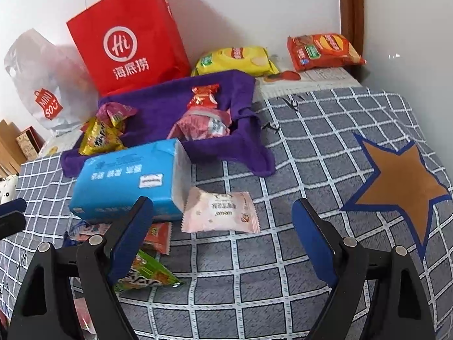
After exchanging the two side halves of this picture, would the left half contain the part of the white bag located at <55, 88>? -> no
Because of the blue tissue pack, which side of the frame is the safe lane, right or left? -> right
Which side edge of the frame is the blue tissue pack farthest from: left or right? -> right
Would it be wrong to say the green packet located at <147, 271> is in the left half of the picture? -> no
